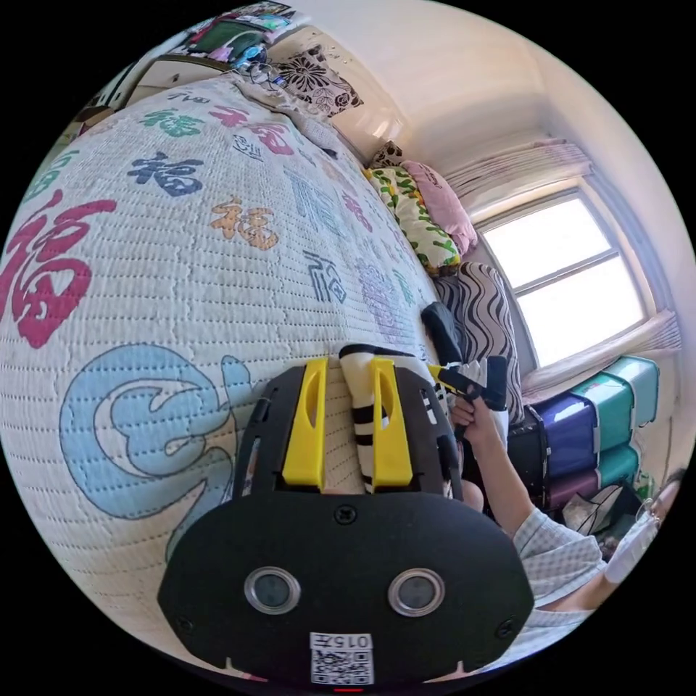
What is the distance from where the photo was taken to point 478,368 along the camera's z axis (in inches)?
22.70

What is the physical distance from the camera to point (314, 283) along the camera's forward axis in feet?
0.71

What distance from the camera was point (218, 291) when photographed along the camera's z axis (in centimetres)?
12.9

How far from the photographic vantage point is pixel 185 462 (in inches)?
3.27

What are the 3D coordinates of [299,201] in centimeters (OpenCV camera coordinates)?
(-8.0, -23.6, 25.4)

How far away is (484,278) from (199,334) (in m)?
1.60

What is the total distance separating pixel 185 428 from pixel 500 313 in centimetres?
152.4

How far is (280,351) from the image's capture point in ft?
0.53

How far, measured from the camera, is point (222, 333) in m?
0.13

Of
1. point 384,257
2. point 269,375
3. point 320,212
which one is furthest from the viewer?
point 384,257

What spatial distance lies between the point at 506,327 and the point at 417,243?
81.4cm

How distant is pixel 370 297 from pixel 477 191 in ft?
7.46

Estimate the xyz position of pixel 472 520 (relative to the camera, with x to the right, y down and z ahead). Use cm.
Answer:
(3.5, 4.8, 4.1)

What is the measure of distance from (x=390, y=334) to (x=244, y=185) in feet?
1.02

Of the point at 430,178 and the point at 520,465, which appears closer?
the point at 520,465

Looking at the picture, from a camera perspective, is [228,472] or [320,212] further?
[320,212]

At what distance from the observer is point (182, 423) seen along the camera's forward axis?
0.09 metres

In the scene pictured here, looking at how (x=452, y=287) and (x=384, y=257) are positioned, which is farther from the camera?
(x=452, y=287)

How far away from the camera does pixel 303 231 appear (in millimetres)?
235

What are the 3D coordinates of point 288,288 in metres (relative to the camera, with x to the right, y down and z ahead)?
(-0.060, -0.065, 0.185)

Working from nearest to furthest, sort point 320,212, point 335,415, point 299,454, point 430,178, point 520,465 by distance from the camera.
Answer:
point 299,454
point 335,415
point 320,212
point 520,465
point 430,178

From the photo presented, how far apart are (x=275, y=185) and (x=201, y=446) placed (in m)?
0.33

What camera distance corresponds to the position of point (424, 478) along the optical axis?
0.06 m
